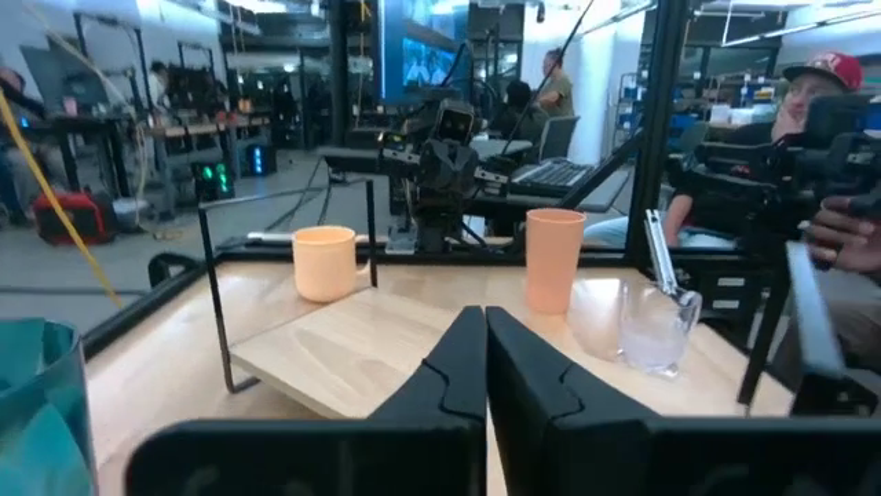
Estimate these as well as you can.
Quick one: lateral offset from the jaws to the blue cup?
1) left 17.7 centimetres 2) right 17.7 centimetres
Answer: 1
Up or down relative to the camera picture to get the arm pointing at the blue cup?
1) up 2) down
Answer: 2
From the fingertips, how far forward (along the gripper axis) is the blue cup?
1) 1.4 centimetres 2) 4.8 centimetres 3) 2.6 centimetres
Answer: 2
